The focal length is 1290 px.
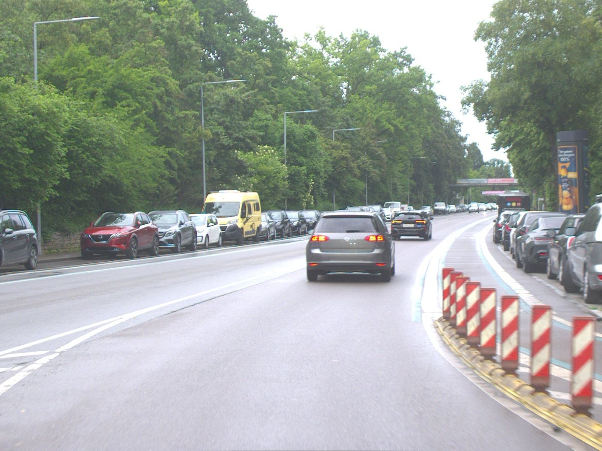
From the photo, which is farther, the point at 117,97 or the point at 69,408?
the point at 117,97

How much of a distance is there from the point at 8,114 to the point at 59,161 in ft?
8.56

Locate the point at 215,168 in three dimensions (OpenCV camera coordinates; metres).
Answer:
(-4.51, -3.01, 68.29)

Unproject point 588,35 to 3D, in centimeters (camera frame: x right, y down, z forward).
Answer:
(1433, -946, 6429)

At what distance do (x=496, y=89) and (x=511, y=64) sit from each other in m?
2.34

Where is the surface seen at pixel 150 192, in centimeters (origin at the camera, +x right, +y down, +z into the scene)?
(-663, -143, 5680)

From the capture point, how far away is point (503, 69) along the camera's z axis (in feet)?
218

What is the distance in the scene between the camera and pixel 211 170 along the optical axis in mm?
68369

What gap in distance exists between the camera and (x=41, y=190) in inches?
1616

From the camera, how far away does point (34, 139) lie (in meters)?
39.6

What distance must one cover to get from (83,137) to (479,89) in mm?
24897

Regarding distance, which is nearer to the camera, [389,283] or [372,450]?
[372,450]

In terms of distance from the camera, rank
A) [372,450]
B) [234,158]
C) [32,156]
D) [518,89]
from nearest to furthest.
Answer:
[372,450] → [32,156] → [518,89] → [234,158]

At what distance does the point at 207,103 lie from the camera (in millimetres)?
67973

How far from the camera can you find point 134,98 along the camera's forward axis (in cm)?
5669

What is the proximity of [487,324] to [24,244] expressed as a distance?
23.2 meters

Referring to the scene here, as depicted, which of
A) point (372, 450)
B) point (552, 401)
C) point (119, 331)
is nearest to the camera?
point (372, 450)

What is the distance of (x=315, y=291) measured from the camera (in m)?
22.8

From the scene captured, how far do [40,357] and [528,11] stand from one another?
57149 mm

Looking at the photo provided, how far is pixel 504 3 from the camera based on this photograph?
6520cm

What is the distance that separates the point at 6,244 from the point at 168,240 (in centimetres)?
1480

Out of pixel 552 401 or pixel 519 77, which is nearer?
pixel 552 401

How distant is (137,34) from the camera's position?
2678 inches
